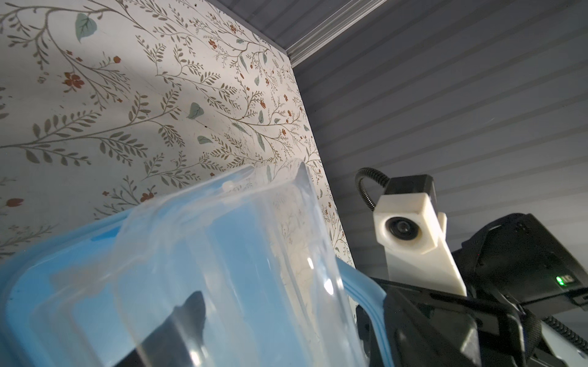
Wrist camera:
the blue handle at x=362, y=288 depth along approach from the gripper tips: 1.3 cm
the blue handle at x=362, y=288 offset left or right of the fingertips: right 3.7 cm
